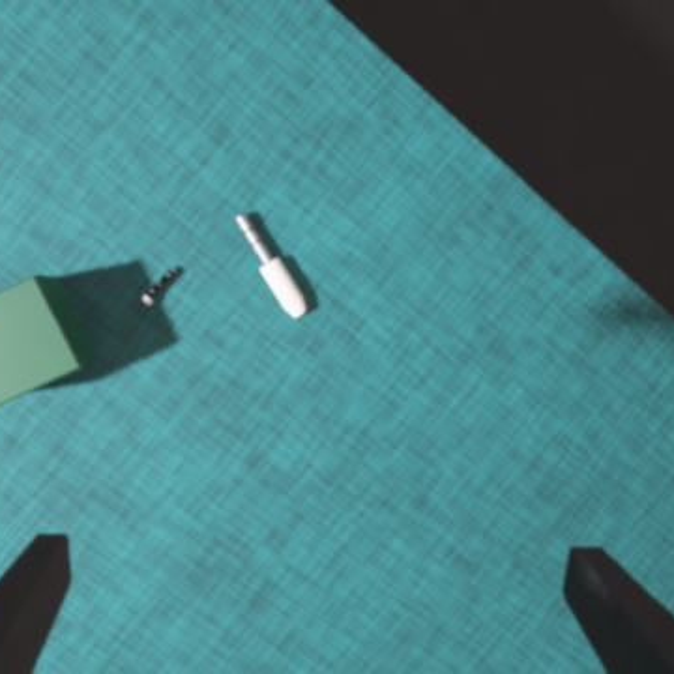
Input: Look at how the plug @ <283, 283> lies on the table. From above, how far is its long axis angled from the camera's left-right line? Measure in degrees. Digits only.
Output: 58
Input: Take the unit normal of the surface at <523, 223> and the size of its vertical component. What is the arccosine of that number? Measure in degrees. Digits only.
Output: 0
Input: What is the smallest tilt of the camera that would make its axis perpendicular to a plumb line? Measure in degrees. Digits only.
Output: 77
